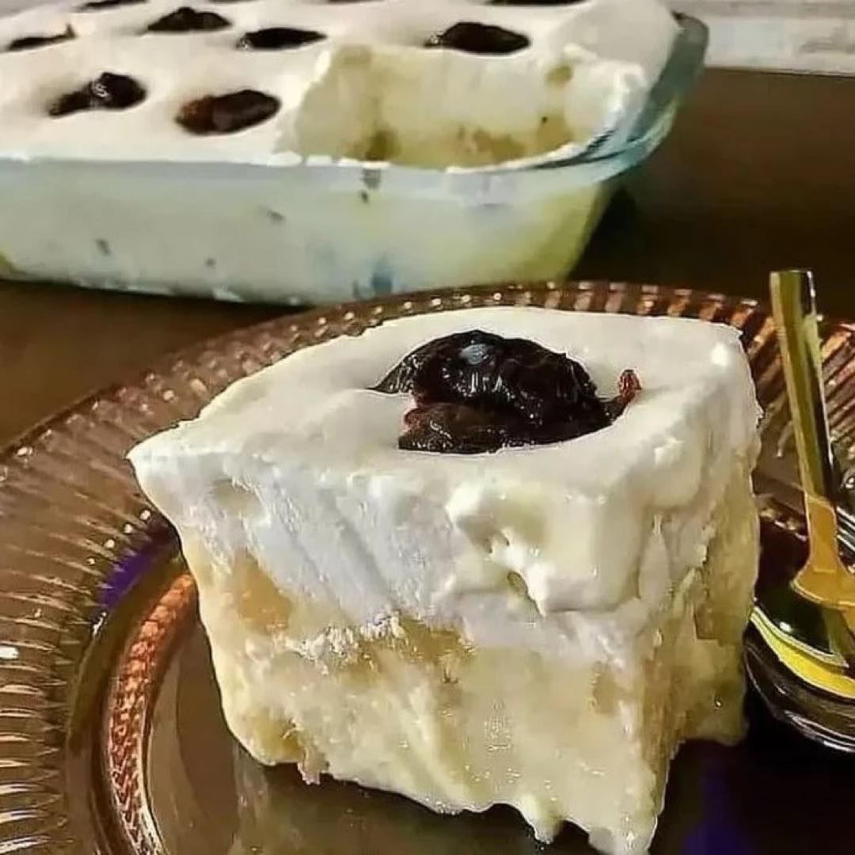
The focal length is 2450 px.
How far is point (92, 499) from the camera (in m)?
0.382
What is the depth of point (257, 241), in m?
0.451
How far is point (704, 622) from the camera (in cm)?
33.3
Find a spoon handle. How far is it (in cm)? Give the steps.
Position in the image: (804, 378)
Edges: (789, 270), (822, 498)
Apparent size = sqrt((822 - 789)**2 + (498 - 270)**2) = 230 px
Physical size ~ 3.3 cm
Depth = focal length * physical size / apparent size = 2450 * 3.3 / 230 = 35.2 cm
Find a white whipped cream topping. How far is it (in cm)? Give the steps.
Position in the image: (472, 509)
Edges: (147, 492), (750, 461)
Apparent size = sqrt((750 - 147)**2 + (492 - 461)**2) = 604 px
Physical size ~ 7.6 cm
Depth = focal length * physical size / apparent size = 2450 * 7.6 / 604 = 30.8 cm
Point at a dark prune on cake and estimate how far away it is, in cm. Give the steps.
Position in the image: (498, 394)
Edges: (374, 389), (633, 397)
Apparent size = sqrt((633 - 374)**2 + (397 - 389)**2) = 259 px
Physical size ~ 3.3 cm
Depth = focal length * physical size / apparent size = 2450 * 3.3 / 259 = 31.2 cm
